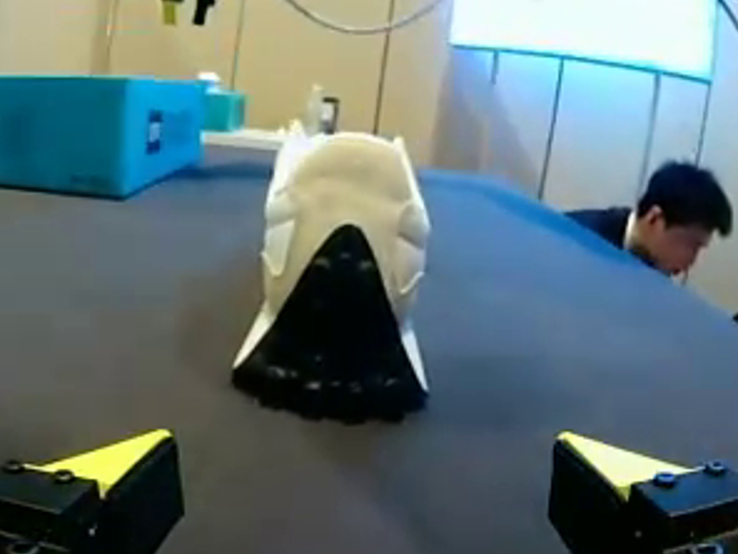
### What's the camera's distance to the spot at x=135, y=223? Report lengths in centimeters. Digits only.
47.7

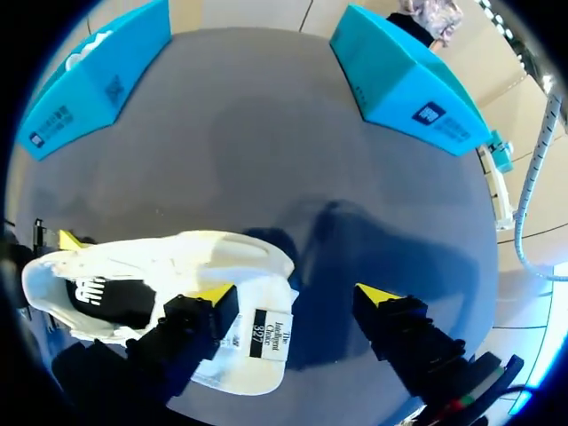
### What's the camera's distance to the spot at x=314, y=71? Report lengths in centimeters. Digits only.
26.6

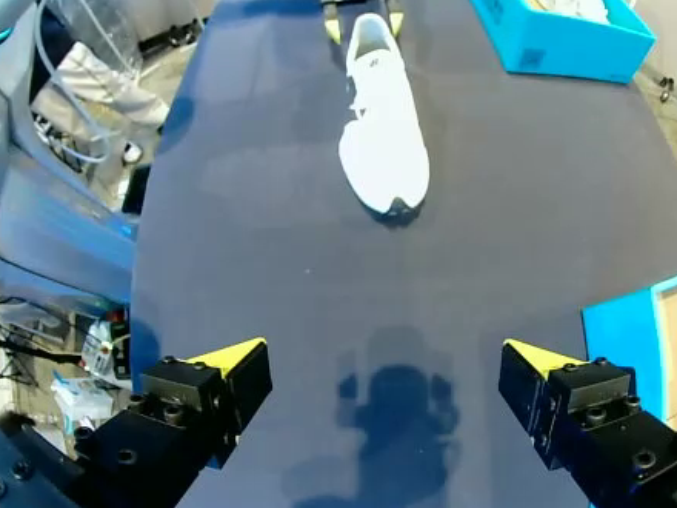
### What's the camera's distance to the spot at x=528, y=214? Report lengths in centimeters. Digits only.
37.1

